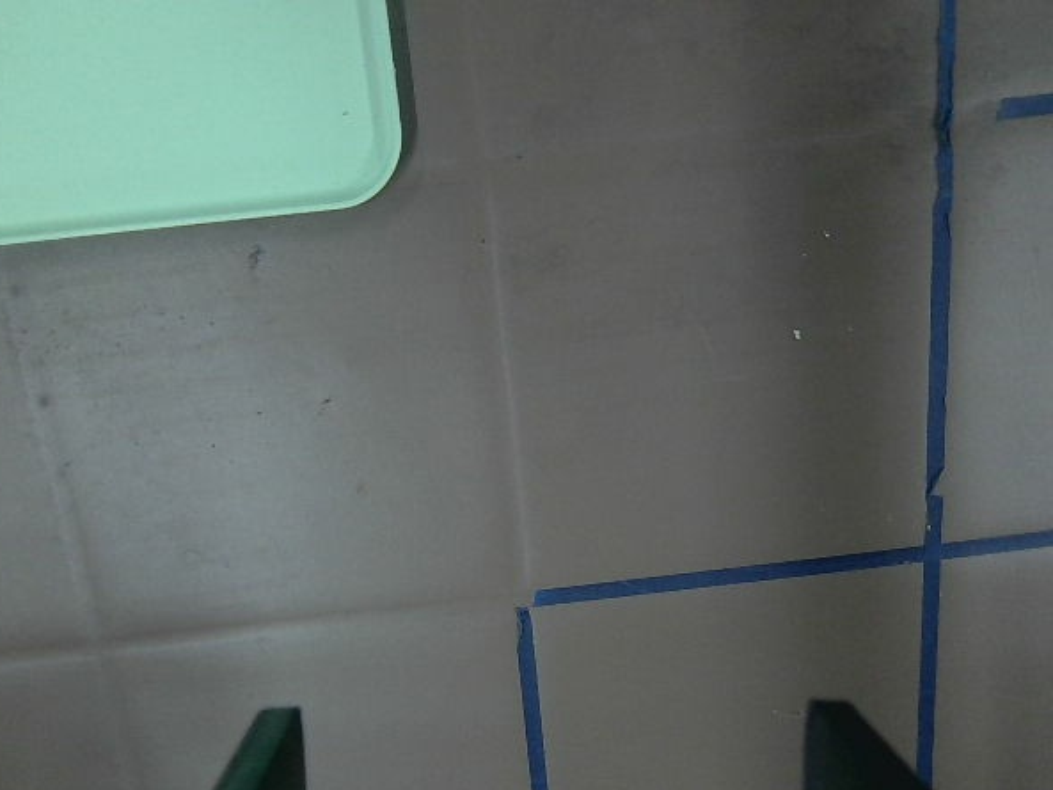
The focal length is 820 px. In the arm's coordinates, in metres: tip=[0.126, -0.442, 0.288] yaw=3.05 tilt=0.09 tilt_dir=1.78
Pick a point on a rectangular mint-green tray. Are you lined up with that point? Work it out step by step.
Rectangular mint-green tray: at (77, 116)
Going straight down, the gripper lands at: (500, 435)
Gap right in the image ≈ -0.200 m
Gap up in the image ≈ 0.165 m
Image right, in the arm's axes = (cos(yaw), sin(yaw)) = (cos(3.05), sin(3.05)) = (-0.996, 0.091)
Image up, in the arm's axes = (-sin(yaw), cos(yaw)) = (-0.091, -0.996)
Move = gap right × image right + gap up × image up = -0.200 × (-0.996, 0.091) + 0.165 × (-0.091, -0.996) = (0.184, -0.183) m
New position = tip + move = (0.126, -0.442) + (0.184, -0.183) = (0.310, -0.625) m
Length of the move = √(0.184² + (-0.183)²) = 0.260 m
Lined up (within 0.02 m)? 0.260 ≥ 0.02, so no
